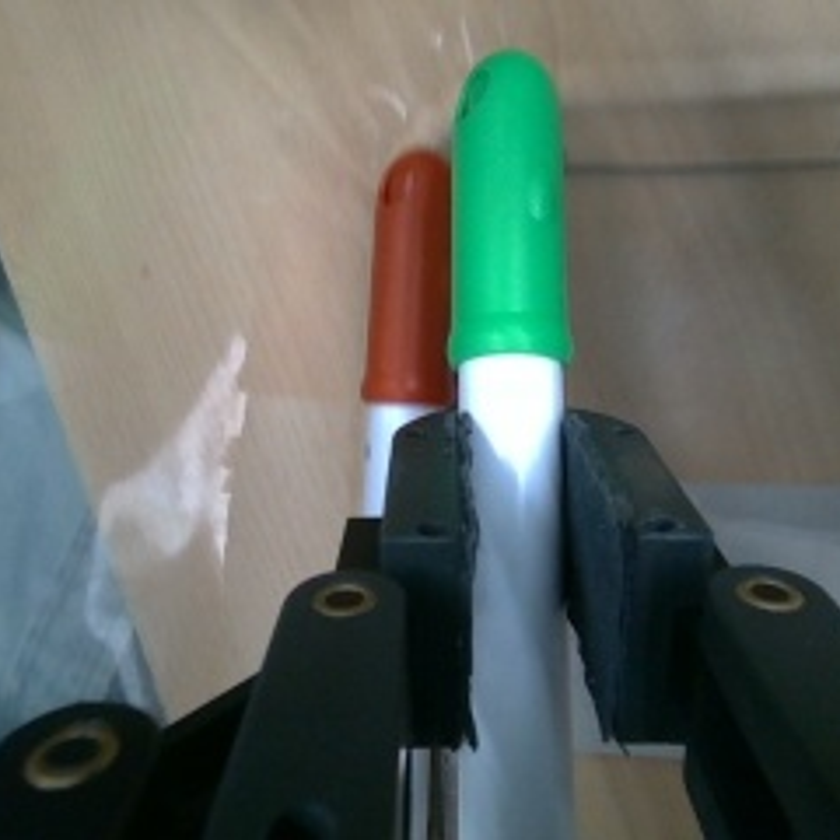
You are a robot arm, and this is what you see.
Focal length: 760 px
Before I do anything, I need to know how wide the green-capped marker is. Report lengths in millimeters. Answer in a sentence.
The span of the green-capped marker from edge to edge is 16 mm.
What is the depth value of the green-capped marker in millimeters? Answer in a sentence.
The depth of the green-capped marker is 107 mm.
